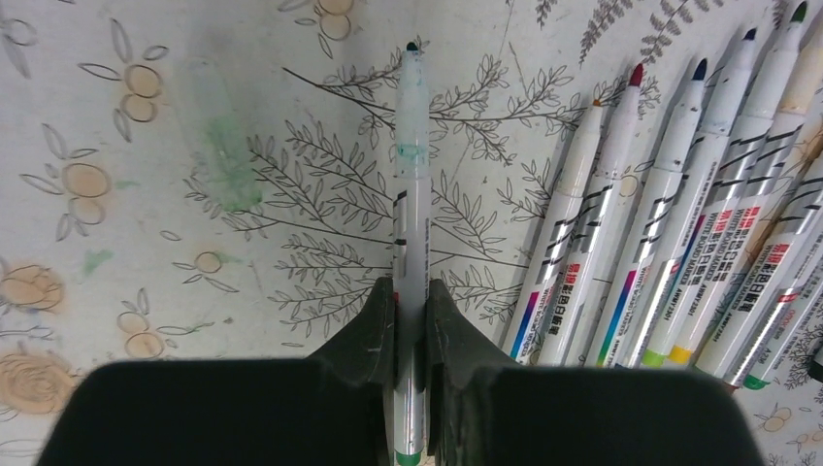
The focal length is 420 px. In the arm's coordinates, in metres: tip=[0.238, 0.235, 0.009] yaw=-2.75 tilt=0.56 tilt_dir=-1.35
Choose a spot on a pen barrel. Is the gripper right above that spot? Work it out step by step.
Pen barrel: at (664, 180)
Spot straight below the gripper: (412, 284)
Gap right in the picture ≈ 0.087 m
Gap up in the picture ≈ 0.037 m
Picture right, in the arm's axes = (cos(yaw), sin(yaw)) = (cos(-2.75), sin(-2.75)) = (-0.924, -0.382)
Picture up, in the arm's axes = (-sin(yaw), cos(yaw)) = (0.382, -0.924)
Move = gap right × picture right + gap up × picture up = 0.087 × (-0.924, -0.382) + 0.037 × (0.382, -0.924) = (-0.066, -0.067) m
New position = tip + move = (0.238, 0.235) + (-0.066, -0.067) = (0.172, 0.168) m
Length of the move = √((-0.066)² + (-0.067)²) = 0.094 m
Lined up (within 0.02 m)? 0.094 ≥ 0.02, so no
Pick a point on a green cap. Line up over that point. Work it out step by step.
Green cap: at (752, 382)
Spot straight below the gripper: (412, 284)
Gap right in the picture ≈ 0.145 m
Gap up in the picture ≈ -0.052 m
Picture right, in the arm's axes = (cos(yaw), sin(yaw)) = (cos(-2.75), sin(-2.75)) = (-0.924, -0.382)
Picture up, in the arm's axes = (-sin(yaw), cos(yaw)) = (0.382, -0.924)
Move = gap right × picture right + gap up × picture up = 0.145 × (-0.924, -0.382) + (-0.052) × (0.382, -0.924) = (-0.154, -0.007) m
New position = tip + move = (0.238, 0.235) + (-0.154, -0.007) = (0.084, 0.228) m
Length of the move = √((-0.154)² + (-0.007)²) = 0.154 m
Lined up to begin with (within 0.02 m)? 0.154 ≥ 0.02, so no
